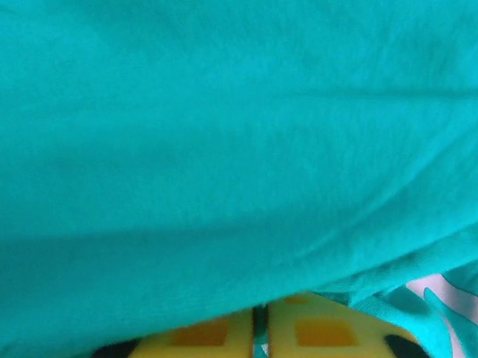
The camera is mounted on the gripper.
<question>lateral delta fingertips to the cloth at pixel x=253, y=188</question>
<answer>left: 2 millimeters</answer>
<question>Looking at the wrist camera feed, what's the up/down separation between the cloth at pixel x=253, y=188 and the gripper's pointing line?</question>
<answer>up: 36 millimeters</answer>
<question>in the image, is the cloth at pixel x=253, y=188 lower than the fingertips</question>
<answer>no</answer>
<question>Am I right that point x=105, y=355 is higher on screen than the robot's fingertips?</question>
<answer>no</answer>
